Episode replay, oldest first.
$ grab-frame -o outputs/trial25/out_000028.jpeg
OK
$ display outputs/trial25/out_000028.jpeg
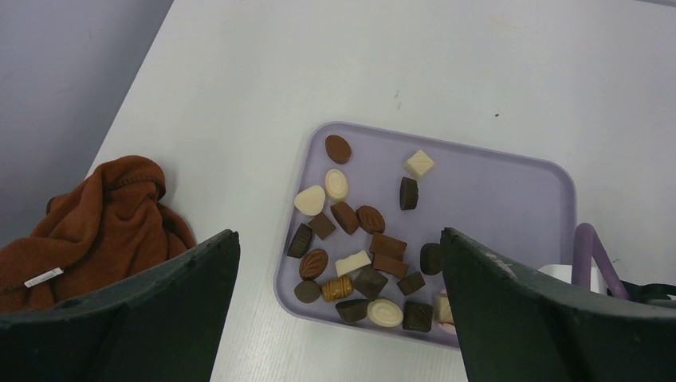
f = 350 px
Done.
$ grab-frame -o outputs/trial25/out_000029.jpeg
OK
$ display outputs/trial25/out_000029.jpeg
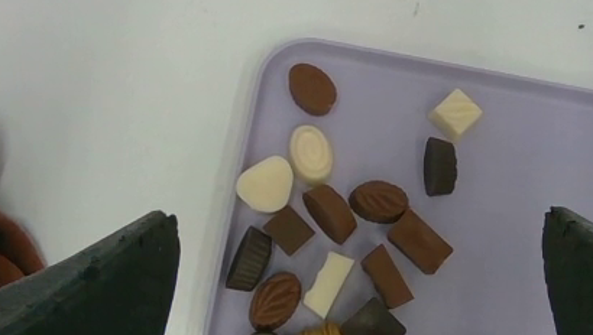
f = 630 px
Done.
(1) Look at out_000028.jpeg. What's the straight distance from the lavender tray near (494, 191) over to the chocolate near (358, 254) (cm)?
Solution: 17.5
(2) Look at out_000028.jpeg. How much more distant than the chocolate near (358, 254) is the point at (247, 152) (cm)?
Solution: 5.4
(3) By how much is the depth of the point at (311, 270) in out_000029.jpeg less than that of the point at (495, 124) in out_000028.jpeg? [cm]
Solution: 5.6
